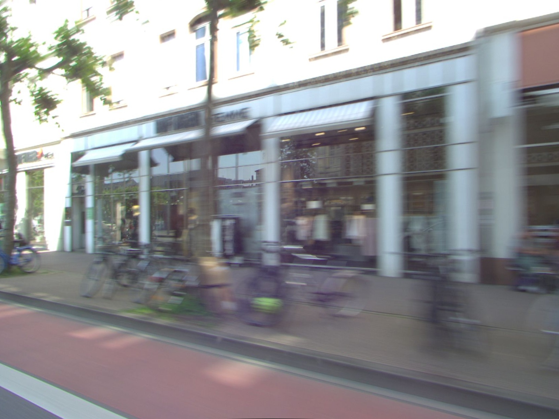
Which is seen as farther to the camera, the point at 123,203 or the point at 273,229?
the point at 123,203

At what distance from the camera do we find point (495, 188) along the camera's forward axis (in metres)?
7.91

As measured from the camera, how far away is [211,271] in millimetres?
5440

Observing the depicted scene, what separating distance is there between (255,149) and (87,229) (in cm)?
817

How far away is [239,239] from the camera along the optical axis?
10.4m

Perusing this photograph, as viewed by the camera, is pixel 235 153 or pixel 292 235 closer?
pixel 292 235

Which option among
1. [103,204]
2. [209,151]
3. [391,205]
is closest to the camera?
[209,151]

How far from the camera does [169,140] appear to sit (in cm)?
1133

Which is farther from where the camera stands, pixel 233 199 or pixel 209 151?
pixel 233 199

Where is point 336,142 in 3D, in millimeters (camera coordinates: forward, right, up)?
(14070, 2304, 2624)

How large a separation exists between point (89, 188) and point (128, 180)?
1842 millimetres

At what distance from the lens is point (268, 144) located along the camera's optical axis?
34.6 ft

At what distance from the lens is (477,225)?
26.2 feet

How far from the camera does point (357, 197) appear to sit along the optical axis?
18692 millimetres

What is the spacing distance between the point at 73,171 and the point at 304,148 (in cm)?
981

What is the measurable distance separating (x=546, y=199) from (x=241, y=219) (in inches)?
403

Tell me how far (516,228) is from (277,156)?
6.25 m

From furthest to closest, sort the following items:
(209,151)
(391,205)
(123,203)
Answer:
(123,203)
(391,205)
(209,151)

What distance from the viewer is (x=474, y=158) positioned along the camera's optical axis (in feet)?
26.2

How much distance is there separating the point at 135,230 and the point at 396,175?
10.3 metres

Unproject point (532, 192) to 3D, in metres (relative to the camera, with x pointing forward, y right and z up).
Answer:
(10.87, 7.83, 0.50)

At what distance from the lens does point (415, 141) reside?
14168 mm

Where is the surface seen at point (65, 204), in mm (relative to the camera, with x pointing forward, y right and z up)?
(15732, -9998, 204)
